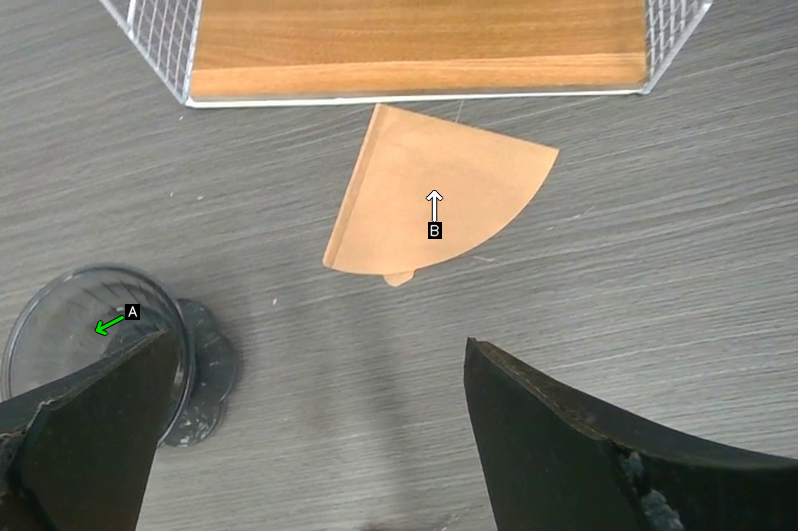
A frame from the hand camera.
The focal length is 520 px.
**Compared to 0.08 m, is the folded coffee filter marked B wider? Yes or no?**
Yes.

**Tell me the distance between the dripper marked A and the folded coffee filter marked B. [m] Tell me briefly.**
It's about 0.217 m.

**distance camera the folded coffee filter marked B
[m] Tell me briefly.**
I'd estimate 0.324 m.

